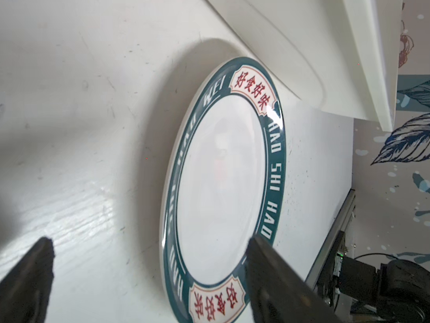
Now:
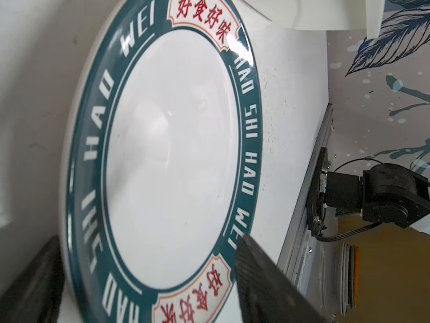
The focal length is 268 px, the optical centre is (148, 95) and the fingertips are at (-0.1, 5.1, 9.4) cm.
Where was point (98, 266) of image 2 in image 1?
[170, 235]
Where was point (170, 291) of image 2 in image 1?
[201, 285]
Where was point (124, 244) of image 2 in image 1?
[180, 232]
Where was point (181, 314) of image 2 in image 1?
[206, 306]
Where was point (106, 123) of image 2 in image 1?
[187, 145]
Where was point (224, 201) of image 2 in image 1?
[246, 235]
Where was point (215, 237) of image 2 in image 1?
[235, 263]
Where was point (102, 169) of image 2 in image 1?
[180, 174]
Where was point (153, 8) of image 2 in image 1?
[223, 79]
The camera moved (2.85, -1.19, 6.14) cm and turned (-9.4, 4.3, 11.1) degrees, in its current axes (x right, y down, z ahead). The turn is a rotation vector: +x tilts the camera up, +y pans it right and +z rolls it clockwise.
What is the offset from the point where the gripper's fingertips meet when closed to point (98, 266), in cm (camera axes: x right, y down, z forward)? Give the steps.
Match in image 1: (170, 235)
Lens distortion: small
Corrected for the turn = (170, 235) rotated by (9.4, -4.3, -11.1) degrees = (170, 178)
Parallax in y = 178 − 266 = -88 px
Pixels from centre = 178 − 95 = 83 px
Depth = (focal length × move down − pixels from centre × move ahead) ÷ parallax = (268 × (-1.19) − 83 × 6.14) ÷ (-88) = (-318.92 − 509.62) ÷ (-88) = -828.54 ÷ (-88) = 9.4 cm
Right of the camera ≈ -1.8 cm
Down from the camera ≈ 5.6 cm
Offset = (right, down, depth) − fingertips = (-1.8, 5.6, 9.4) − (-0.1, 5.1, 9.4) = (-1.7, 0.5, 0.0) cm
Is that point where the fingertips would close? yes
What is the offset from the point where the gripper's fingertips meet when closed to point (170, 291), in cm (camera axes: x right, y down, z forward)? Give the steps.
Match in image 1: (201, 285)
Lens distortion: small
Corrected for the turn = (201, 285) rotated by (9.4, -4.3, -11.1) degrees = (204, 213)
Parallax in y = 213 − 291 = -78 px
Pixels from centre = 213 − 95 = 118 px
Depth = (focal length × move down − pixels from centre × move ahead) ÷ parallax = (268 × (-1.19) − 118 × 6.14) ÷ (-78) = (-318.92 − 724.52) ÷ (-78) = -1043.44 ÷ (-78) = 13.4 cm
Right of the camera ≈ 1.1 cm
Down from the camera ≈ 9.2 cm
Offset = (right, down, depth) − fingertips = (1.1, 9.2, 13.4) − (-0.1, 5.1, 9.4) = (1.2, 4.1, 4.0) cm
Is that point where the fingertips would close? no
